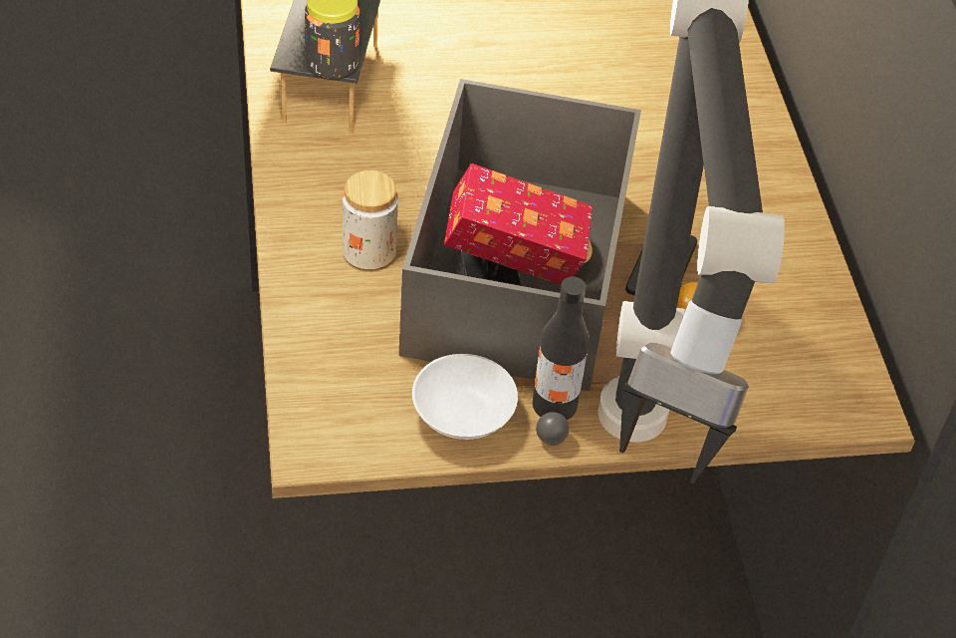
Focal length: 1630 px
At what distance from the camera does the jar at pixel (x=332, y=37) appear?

~2.30 meters.

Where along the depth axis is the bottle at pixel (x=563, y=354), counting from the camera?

~2.03 meters.

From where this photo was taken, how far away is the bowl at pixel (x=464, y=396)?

~2.14 meters.

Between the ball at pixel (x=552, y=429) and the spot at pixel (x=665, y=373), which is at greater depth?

The ball at pixel (x=552, y=429).

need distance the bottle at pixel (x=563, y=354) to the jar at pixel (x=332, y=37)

~0.60 meters.

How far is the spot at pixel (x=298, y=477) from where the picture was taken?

~2.05 meters.

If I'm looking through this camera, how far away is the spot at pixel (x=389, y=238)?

~2.25 meters.

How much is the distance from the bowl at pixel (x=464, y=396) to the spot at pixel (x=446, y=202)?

~0.35 meters.

